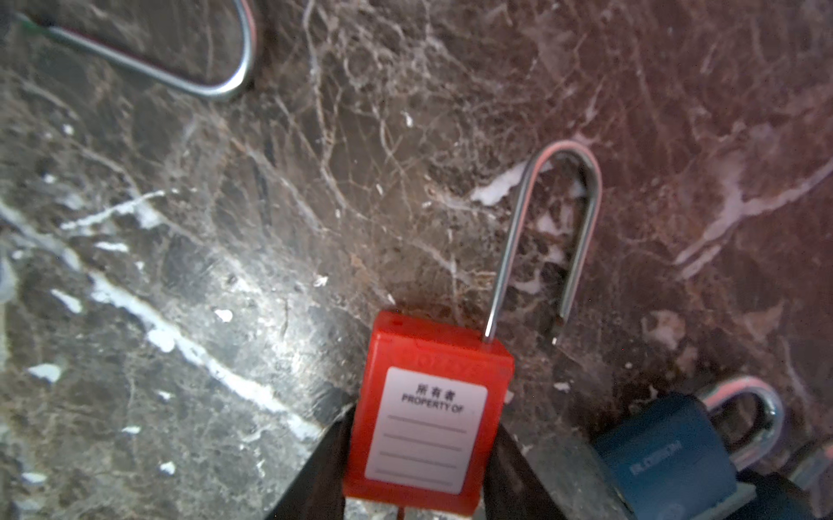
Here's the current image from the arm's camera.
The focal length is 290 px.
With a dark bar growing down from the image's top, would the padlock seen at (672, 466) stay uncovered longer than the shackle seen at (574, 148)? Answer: yes
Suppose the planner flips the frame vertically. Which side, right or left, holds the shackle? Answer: right
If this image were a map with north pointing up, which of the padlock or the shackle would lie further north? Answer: the shackle
